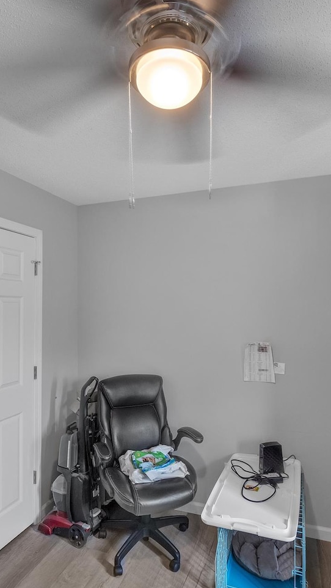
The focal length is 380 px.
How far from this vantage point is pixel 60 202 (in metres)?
3.14

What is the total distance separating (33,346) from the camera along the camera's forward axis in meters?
2.77

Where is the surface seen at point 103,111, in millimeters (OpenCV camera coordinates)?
(-286, -839, 1744)

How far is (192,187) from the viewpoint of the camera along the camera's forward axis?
115 inches

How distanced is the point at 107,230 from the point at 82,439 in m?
1.71

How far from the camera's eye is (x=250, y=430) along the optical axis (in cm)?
279

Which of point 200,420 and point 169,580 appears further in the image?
point 200,420

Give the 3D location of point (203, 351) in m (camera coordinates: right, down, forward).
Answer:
(0.30, 0.45, 2.94)

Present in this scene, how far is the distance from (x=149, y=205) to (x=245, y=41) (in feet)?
6.23

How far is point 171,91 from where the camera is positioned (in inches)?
46.1

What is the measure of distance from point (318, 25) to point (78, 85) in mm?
907

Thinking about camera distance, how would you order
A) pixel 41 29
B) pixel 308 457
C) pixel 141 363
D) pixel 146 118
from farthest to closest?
pixel 141 363, pixel 308 457, pixel 146 118, pixel 41 29

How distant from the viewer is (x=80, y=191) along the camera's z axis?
9.73 feet

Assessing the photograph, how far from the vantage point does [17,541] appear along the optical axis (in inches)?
100

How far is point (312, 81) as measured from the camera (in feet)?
5.01

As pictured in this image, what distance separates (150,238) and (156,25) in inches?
79.9

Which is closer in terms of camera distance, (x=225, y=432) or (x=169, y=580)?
(x=169, y=580)

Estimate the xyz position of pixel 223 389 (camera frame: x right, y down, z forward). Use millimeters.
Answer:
(447, 729, 2871)

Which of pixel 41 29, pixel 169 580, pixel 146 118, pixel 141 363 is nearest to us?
pixel 41 29

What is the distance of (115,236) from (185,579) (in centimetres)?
249

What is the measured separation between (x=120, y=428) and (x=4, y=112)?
2.11 metres

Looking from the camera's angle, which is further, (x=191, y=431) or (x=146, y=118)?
(x=191, y=431)

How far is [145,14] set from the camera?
3.72 feet
